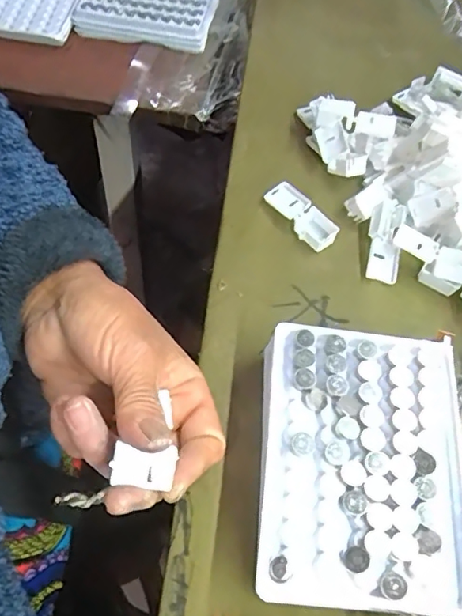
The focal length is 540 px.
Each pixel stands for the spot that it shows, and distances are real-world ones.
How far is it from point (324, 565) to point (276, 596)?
26 mm

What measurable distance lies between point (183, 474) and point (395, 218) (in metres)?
0.219

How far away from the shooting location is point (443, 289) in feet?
1.119

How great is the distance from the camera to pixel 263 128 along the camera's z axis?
1.373 feet

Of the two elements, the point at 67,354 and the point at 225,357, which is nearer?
the point at 67,354

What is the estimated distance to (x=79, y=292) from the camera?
0.269 metres

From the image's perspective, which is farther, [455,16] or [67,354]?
[455,16]

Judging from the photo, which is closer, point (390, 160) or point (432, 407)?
point (432, 407)

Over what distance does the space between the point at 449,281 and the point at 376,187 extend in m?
0.082

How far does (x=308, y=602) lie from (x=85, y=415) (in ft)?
0.429

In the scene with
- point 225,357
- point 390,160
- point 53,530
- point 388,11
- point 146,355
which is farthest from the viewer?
point 388,11

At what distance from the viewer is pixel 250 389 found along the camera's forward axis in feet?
0.992

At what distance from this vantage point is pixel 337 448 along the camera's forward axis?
10.02 inches

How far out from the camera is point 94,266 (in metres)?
0.292

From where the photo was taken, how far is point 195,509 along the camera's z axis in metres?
0.267

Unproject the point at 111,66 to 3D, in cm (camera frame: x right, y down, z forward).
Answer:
(-11.3, -22.8, 51.1)

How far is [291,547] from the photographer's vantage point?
0.235m

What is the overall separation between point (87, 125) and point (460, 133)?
39.9 centimetres

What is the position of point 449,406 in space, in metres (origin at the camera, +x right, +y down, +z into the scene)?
(0.109, 0.049, 0.268)

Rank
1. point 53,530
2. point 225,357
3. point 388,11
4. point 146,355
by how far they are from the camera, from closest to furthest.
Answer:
point 146,355
point 225,357
point 53,530
point 388,11

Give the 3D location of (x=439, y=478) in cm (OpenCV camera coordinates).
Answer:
(9.6, 7.9, 24.7)

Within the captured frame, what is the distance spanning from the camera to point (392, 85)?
49.3cm
